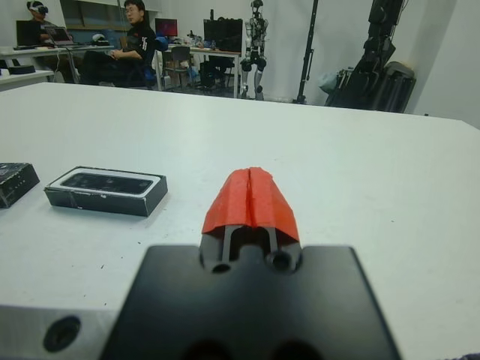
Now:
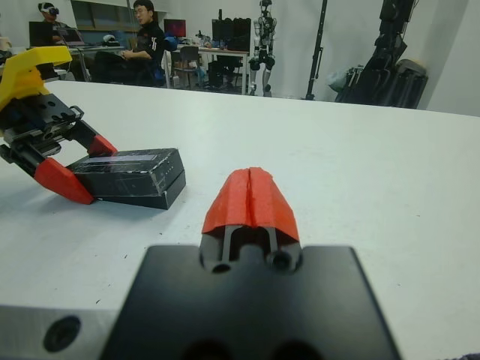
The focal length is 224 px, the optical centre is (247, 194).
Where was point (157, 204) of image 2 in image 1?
[138, 211]
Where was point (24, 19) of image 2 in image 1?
[11, 18]
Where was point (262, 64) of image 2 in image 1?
[253, 66]
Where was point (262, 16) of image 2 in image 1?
[254, 17]
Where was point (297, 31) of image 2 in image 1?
[288, 32]
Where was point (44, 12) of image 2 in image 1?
[33, 10]
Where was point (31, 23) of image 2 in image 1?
[18, 22]
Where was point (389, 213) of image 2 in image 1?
[368, 218]
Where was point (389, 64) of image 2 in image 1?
[378, 67]
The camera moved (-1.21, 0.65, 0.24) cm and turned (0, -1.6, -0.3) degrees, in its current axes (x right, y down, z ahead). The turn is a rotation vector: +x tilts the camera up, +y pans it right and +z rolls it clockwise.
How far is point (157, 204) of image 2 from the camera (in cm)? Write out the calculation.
Same point in image 1: (138, 211)
Lens distortion: small
Corrected for the turn = (138, 211) rotated by (0, 1.6, 0.3) degrees = (146, 210)
Parallax in x = 146 - 157 = -11 px
Pixels from centre = 146 - 247 = -101 px
Depth = (focal length * move right - pixels from centre * move ahead) / parallax = (224 * (-1.21) - (-101) * 0.24) / (-11) = (-271.04 - (-24.24)) / (-11) = -246.8 / (-11) = 22.4 cm
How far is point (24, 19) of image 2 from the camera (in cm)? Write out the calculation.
Same point in image 1: (11, 18)
Lens distortion: too large to triangulate
Estimated depth ≈ 229.2 cm
